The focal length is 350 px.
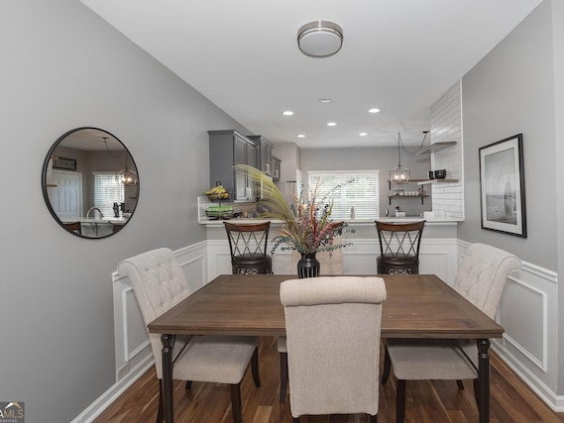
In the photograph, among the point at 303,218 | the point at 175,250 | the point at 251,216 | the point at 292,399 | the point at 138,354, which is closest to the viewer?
the point at 292,399

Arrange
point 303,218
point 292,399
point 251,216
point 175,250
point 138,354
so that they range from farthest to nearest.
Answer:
1. point 251,216
2. point 175,250
3. point 138,354
4. point 303,218
5. point 292,399

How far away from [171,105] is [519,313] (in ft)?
11.0

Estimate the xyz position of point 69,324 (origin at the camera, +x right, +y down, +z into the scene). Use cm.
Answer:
(-122, 65, 199)

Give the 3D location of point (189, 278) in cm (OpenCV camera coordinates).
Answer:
(-96, 70, 359)

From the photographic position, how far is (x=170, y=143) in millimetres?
3247

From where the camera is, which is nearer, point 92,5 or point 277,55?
point 92,5

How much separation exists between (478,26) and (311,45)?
1.20 meters

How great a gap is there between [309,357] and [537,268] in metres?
1.81

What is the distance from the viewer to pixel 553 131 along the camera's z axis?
214cm

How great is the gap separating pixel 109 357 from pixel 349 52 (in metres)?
2.96

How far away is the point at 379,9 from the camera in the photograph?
2270 mm

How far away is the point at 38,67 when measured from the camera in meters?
1.81

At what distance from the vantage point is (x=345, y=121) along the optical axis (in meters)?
5.53

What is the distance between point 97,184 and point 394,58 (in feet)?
8.57

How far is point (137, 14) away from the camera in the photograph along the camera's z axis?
2.28 m

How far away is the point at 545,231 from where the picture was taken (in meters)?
2.24

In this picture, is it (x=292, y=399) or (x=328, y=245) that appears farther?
(x=328, y=245)

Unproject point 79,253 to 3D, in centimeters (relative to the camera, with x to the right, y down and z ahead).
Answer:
(-122, 25, 208)

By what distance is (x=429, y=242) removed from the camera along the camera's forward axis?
150 inches

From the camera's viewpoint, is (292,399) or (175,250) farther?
(175,250)

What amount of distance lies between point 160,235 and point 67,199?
109 centimetres

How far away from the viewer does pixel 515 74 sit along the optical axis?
8.37 ft
